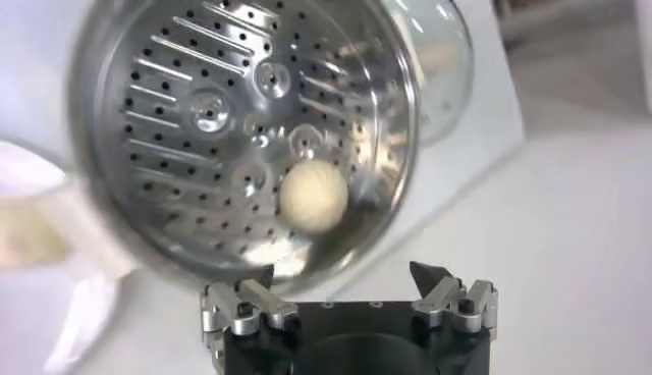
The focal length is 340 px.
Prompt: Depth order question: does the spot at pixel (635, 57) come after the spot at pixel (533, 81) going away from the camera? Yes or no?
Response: no

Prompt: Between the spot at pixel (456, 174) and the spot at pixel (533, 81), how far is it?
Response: approximately 613 mm

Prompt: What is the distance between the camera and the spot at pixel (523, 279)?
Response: approximately 430 mm

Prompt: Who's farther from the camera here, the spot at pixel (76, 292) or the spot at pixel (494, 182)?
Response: the spot at pixel (494, 182)

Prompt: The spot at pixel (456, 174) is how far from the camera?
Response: approximately 673 mm

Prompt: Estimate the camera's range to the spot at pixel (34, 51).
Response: approximately 367 mm

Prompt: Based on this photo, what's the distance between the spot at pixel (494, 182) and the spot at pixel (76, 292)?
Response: approximately 695 mm

